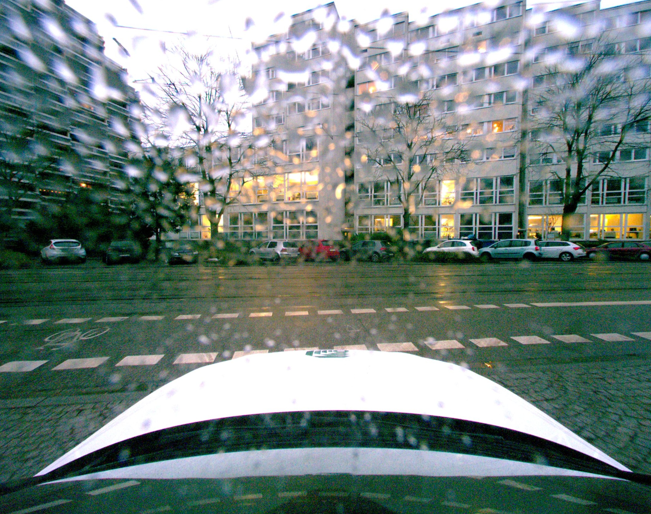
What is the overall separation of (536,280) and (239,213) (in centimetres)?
2568

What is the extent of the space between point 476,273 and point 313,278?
274 inches

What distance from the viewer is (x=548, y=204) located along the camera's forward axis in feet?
95.7

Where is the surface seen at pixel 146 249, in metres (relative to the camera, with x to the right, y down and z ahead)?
(-15.67, -0.63, 23.06)

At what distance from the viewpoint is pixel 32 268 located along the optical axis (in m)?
14.0

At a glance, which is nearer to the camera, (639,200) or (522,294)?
(522,294)

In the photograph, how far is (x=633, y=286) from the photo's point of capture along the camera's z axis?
825 cm

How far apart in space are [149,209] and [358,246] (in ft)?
52.0

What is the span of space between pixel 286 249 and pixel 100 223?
18.8 meters

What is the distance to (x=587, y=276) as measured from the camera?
404 inches

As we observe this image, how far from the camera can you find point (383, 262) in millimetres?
17222

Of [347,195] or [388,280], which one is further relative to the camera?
[347,195]

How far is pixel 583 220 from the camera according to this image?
28.7m

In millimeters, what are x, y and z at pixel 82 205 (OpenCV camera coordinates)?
(-34597, -7277, 37352)

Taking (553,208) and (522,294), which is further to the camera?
(553,208)

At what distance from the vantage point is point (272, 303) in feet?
20.5

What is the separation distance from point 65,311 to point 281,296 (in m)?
4.59

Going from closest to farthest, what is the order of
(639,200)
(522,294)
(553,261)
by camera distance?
(522,294)
(553,261)
(639,200)

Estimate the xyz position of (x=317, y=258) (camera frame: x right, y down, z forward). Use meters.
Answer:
(-0.53, 0.07, 17.39)

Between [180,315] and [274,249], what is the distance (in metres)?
11.6

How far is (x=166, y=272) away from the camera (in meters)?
11.8

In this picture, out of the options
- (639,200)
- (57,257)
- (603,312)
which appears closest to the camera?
(603,312)

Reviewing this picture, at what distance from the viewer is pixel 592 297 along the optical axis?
6758 mm
